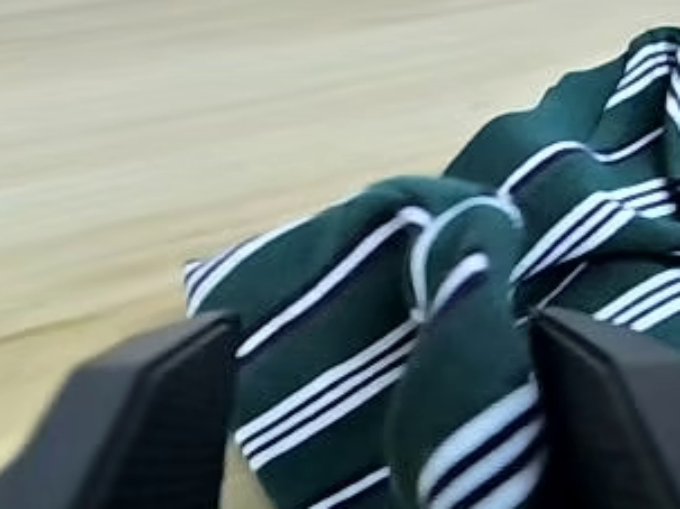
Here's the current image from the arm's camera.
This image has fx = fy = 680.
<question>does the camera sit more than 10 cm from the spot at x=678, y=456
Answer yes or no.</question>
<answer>No</answer>
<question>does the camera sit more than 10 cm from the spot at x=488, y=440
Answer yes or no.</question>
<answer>No</answer>
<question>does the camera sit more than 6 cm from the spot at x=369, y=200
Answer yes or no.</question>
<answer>Yes</answer>
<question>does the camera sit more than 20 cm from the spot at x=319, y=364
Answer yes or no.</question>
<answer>No</answer>
